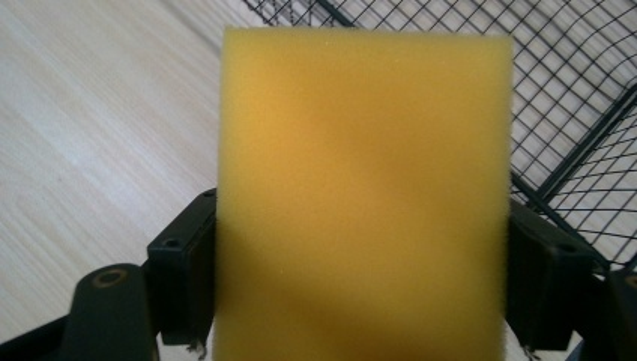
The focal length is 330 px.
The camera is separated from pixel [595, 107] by 21.0 cm.
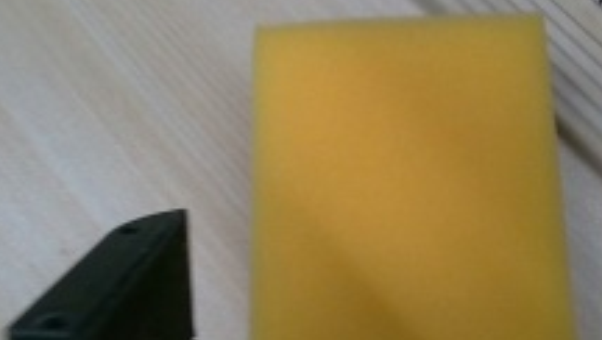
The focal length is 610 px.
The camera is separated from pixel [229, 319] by 16.0 cm.
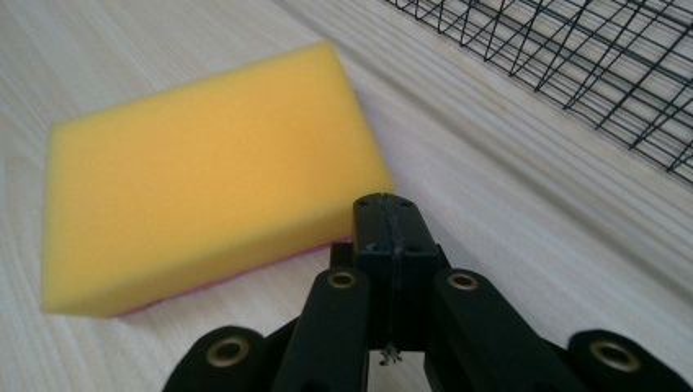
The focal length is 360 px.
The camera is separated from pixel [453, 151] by 14.1 cm.
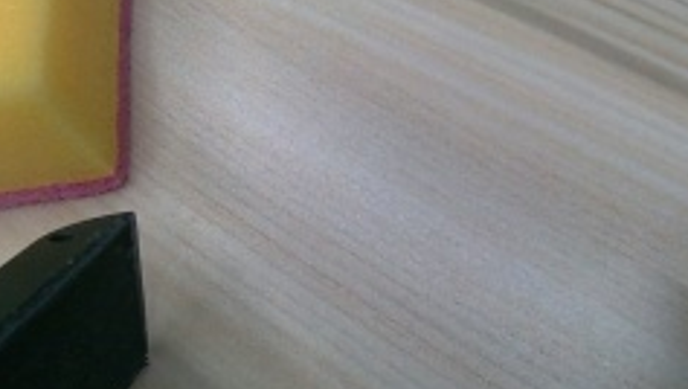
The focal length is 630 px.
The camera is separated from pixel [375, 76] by 12.1 cm.
